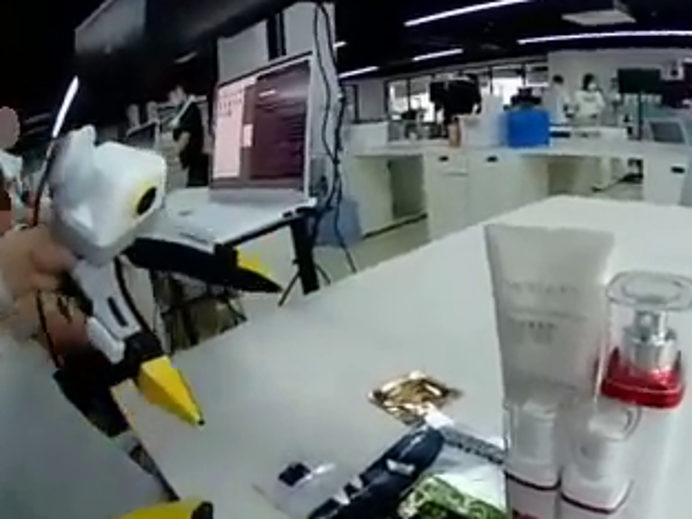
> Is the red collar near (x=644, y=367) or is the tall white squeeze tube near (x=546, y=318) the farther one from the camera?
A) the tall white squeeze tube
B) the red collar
A)
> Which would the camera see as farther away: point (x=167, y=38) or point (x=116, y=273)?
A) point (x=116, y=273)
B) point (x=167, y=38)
B)
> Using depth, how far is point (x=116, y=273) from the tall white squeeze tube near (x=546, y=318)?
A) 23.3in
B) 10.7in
B)
